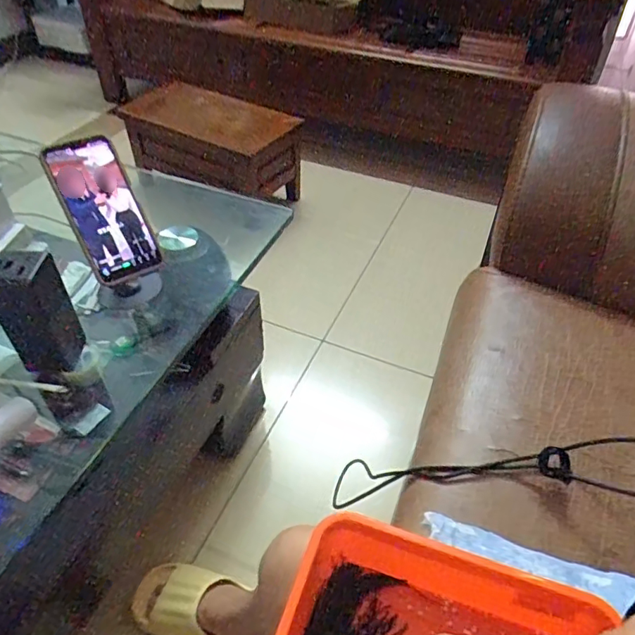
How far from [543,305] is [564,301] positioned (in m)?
0.039

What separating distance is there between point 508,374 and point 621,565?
0.237 metres

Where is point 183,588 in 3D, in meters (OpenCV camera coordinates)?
(-0.206, 0.418, 0.786)

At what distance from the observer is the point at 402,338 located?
126.2 centimetres

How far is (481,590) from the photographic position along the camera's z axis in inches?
14.43

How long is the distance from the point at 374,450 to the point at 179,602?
32.45 inches

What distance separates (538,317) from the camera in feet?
2.427

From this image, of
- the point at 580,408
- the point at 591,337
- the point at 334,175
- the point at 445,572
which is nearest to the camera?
the point at 445,572

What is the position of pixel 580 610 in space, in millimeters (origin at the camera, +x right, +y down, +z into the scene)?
(176, 196, 341)

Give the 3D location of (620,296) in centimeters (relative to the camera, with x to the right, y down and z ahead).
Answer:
(44.2, -3.0, 74.6)

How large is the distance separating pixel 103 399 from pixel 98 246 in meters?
0.252

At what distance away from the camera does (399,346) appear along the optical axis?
4.179 feet

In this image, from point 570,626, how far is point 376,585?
0.137 m

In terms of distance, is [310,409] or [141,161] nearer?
[310,409]

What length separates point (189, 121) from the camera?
64.65 inches

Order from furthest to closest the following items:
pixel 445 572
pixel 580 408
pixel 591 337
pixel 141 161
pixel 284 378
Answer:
pixel 141 161
pixel 284 378
pixel 591 337
pixel 580 408
pixel 445 572

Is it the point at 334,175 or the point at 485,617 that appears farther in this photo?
the point at 334,175

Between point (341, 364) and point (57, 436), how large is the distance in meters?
0.785

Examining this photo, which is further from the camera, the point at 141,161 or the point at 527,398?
the point at 141,161

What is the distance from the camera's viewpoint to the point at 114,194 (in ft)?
1.990

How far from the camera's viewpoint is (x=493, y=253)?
2.924ft

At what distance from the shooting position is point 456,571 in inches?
14.37

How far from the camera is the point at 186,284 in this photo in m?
0.825
